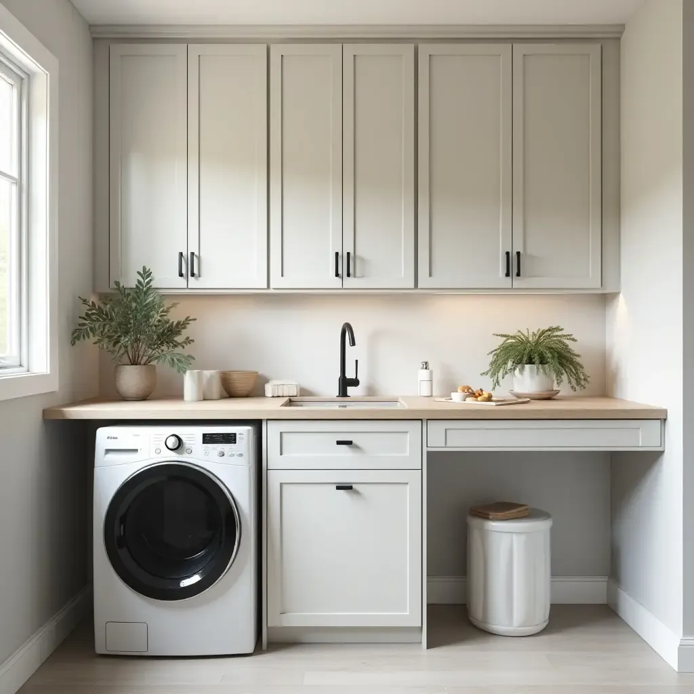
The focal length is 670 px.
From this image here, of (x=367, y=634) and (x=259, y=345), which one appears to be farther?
(x=259, y=345)

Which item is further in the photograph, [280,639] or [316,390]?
[316,390]

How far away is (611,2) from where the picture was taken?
2730 millimetres

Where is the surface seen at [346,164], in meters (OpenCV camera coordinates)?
(0.00, -0.80, 2.94)

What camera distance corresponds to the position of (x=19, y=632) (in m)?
2.32

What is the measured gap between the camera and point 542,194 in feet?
9.68

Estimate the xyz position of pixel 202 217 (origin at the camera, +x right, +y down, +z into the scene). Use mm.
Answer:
(-636, -567, 2953)

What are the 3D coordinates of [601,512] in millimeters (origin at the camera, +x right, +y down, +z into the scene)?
(1206, 786, 3186)

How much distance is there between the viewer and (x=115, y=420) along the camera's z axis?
111 inches

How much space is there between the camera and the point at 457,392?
2.93 meters

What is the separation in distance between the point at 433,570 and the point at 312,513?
89cm

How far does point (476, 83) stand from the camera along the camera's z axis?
2945 mm

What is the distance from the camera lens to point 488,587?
275 centimetres

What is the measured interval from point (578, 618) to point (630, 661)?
1.44ft

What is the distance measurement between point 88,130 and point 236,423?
1438 millimetres

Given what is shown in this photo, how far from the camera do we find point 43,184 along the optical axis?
253cm

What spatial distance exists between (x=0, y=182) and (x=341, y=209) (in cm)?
133

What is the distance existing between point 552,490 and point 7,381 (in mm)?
2376

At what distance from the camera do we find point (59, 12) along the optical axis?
8.64 ft

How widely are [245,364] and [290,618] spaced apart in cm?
118
